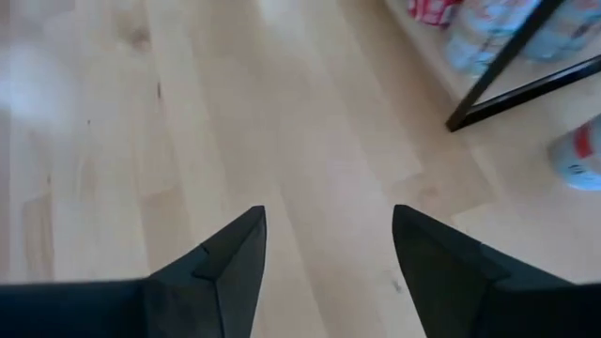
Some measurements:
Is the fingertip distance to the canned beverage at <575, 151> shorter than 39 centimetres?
yes
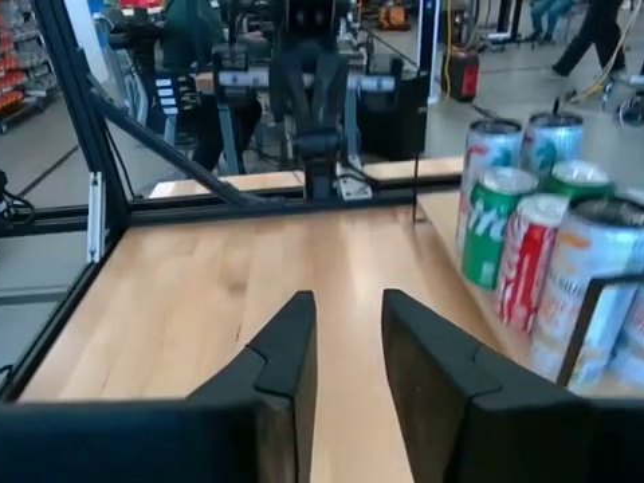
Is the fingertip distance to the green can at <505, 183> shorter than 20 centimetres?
no
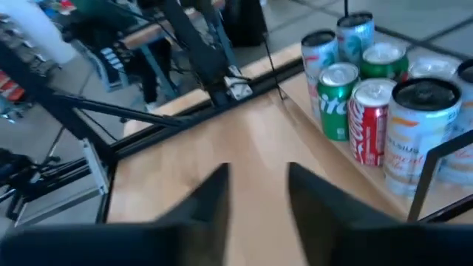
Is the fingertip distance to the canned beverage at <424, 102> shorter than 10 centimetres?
no
